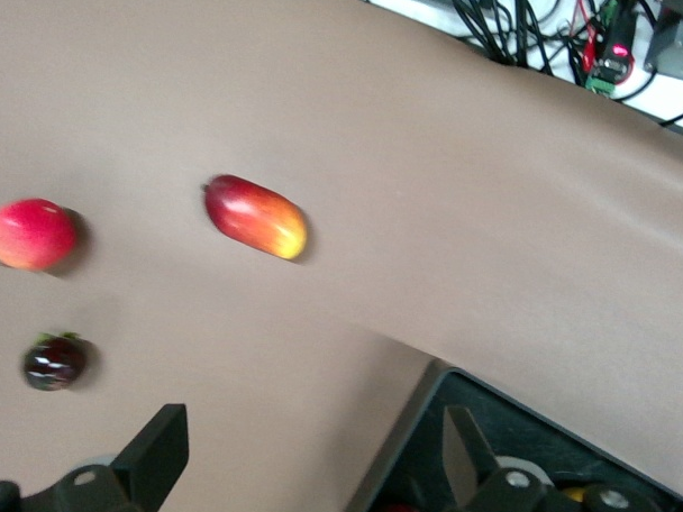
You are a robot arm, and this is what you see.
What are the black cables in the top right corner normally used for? They are normally used to carry electrical power or data between devices.
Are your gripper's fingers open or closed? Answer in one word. Open
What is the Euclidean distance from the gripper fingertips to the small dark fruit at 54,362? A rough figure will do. 425 millimeters
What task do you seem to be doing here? I seem to be picking up fruit from the table and putting it in a black container.
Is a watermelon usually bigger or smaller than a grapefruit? A watermelon is usually bigger than a grapefruit.
